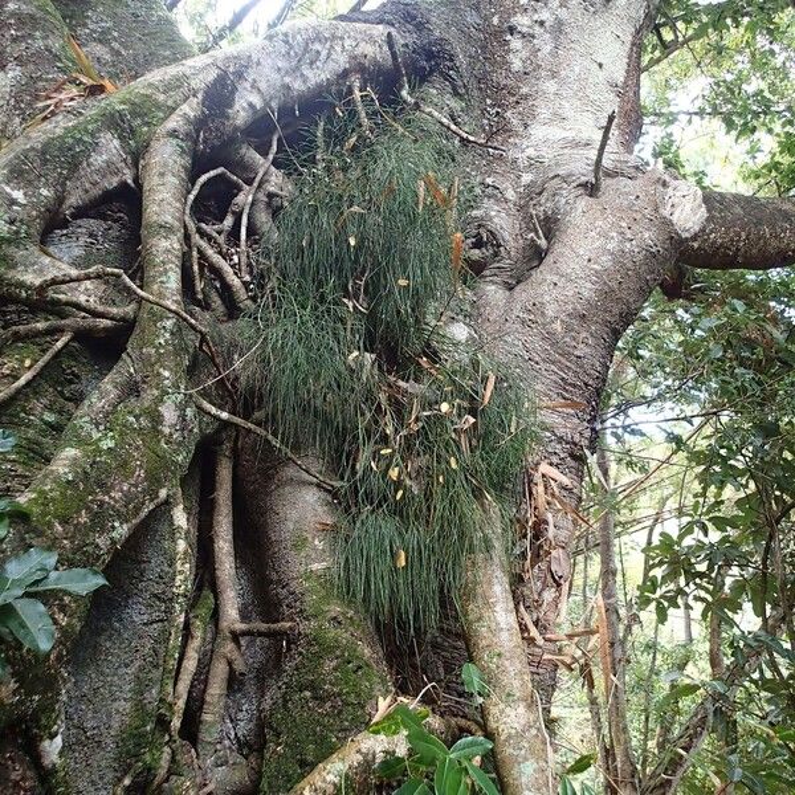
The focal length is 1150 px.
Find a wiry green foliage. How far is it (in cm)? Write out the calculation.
Location: (384, 369)
Endpoints: (345, 114), (428, 627)
Span in pixels = sqrt((428 - 345)**2 + (627 - 114)**2) = 520 px
Real span ~ 136.2 cm
Depth = focal length * real span / span in pixels = 1150 * 136.2 / 520 = 301.2 cm
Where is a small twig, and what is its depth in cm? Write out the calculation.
Location: (142, 296)
Endpoints: (52, 277), (232, 391)
Span in pixels = sqrt((232 - 52)**2 + (391 - 277)**2) = 213 px
Real span ~ 49.5 cm
Depth = focal length * real span / span in pixels = 1150 * 49.5 / 213 = 267.3 cm
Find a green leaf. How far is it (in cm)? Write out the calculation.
Location: (72, 582)
Endpoints: (28, 588), (105, 579)
Span in pixels = sqrt((105 - 28)**2 + (588 - 579)**2) = 78 px
Real span ~ 14.2 cm
Depth = focal length * real span / span in pixels = 1150 * 14.2 / 78 = 209.4 cm
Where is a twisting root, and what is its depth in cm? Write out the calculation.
Location: (225, 604)
Endpoints: (207, 758), (228, 432)
Span in pixels = sqrt((228 - 207)**2 + (758 - 432)**2) = 327 px
Real span ~ 79.5 cm
Depth = focal length * real span / span in pixels = 1150 * 79.5 / 327 = 279.6 cm
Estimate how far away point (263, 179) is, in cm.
363.4
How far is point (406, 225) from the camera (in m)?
3.148
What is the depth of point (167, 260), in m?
2.929
